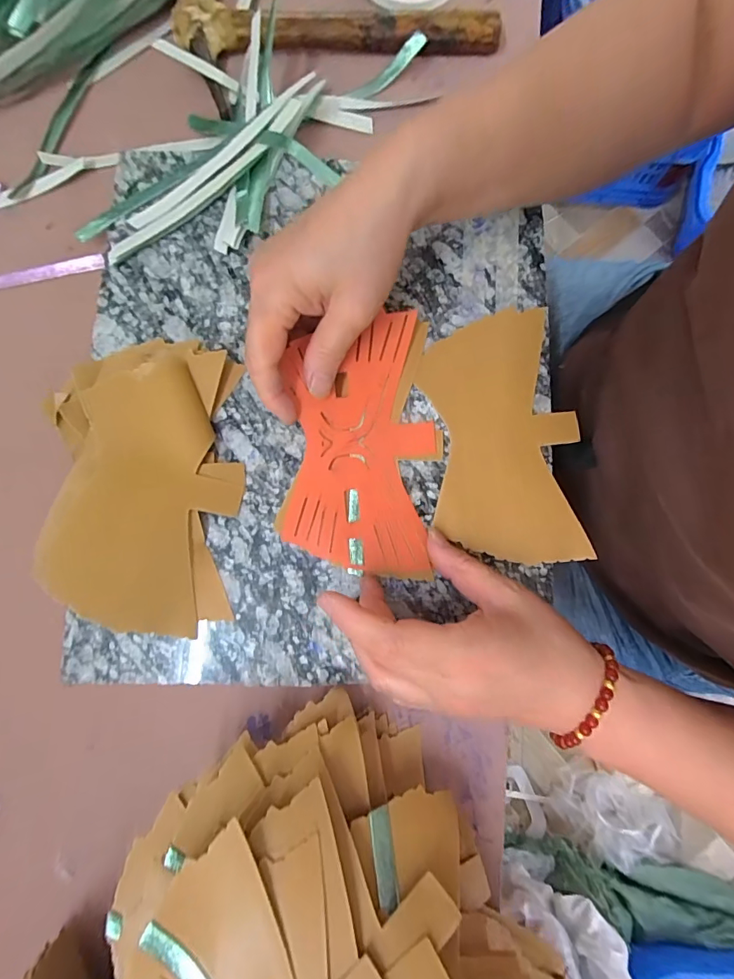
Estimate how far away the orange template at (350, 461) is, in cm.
28.1
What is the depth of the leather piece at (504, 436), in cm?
29.2
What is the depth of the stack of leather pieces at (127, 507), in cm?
26.7
